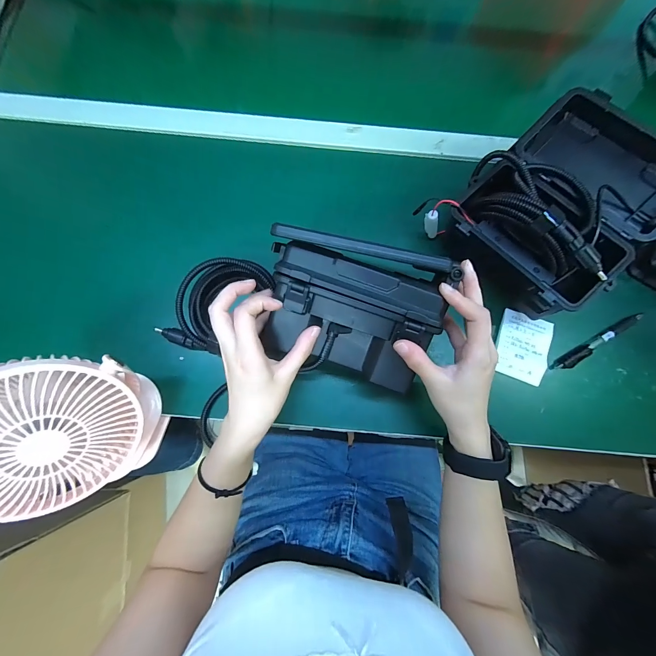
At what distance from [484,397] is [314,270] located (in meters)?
0.202

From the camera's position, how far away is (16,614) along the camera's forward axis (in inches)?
18.46

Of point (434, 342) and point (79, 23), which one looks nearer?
point (434, 342)

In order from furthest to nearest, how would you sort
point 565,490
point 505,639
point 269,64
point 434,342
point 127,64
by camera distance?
point 269,64
point 127,64
point 565,490
point 434,342
point 505,639

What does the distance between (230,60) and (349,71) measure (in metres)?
0.357

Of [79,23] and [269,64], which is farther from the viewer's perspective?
[269,64]

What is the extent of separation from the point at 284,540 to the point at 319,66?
120.0cm

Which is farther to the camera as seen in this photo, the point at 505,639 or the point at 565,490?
the point at 565,490

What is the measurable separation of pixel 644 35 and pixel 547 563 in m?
0.862

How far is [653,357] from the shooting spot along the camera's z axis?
40.3 centimetres

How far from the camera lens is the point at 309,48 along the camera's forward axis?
0.895 meters

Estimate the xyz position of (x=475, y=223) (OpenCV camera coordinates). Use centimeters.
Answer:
(16.8, -11.9, 34.9)

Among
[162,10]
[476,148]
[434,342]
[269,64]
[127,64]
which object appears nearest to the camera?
[434,342]

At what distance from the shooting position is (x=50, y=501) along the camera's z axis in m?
0.289

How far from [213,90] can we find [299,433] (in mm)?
966

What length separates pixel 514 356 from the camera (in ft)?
1.297

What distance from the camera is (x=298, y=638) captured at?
0.211 metres

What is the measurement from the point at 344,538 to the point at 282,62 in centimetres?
117.1

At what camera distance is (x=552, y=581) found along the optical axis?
1.375ft

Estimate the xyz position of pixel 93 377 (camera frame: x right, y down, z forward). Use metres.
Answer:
(-0.214, 0.045, 0.280)

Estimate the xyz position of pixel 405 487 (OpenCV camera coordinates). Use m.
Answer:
(0.129, 0.265, 0.510)

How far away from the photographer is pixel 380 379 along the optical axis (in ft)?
1.043

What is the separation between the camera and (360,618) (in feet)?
0.754
